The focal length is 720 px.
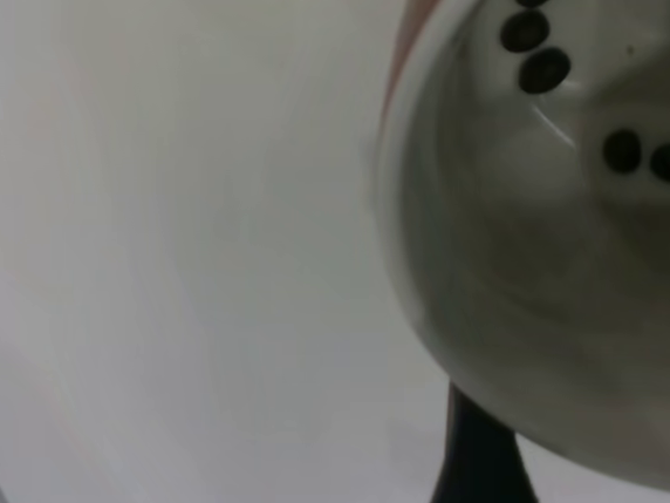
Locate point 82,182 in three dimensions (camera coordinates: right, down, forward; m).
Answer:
(-0.079, -0.022, 0.229)

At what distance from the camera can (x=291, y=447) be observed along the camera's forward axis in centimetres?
27.0

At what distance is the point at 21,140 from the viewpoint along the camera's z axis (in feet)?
0.74

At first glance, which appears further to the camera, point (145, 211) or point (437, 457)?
point (145, 211)

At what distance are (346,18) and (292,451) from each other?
0.546ft

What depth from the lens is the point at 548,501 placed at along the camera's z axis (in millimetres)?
243

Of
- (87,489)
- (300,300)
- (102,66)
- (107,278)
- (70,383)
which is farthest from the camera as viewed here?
(87,489)

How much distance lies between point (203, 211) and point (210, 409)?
0.09 metres

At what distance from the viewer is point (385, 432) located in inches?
9.85

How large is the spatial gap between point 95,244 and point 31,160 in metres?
0.03

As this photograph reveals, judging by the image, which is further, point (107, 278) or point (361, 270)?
point (107, 278)

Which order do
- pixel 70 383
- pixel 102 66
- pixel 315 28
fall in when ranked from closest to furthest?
pixel 315 28, pixel 102 66, pixel 70 383

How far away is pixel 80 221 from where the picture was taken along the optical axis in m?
0.24

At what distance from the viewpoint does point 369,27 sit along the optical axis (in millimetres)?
171

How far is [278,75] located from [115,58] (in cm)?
4.8

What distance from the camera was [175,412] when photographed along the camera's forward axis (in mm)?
277

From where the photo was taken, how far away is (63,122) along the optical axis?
218mm

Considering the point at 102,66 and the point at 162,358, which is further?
the point at 162,358

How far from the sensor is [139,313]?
0.25 m

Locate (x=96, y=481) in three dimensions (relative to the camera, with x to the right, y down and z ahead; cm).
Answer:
(-10.4, 10.0, 31.8)

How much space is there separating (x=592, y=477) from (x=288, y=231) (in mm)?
127

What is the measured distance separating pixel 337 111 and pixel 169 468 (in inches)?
7.13

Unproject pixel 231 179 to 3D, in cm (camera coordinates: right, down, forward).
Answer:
(-3.0, -2.1, 21.1)
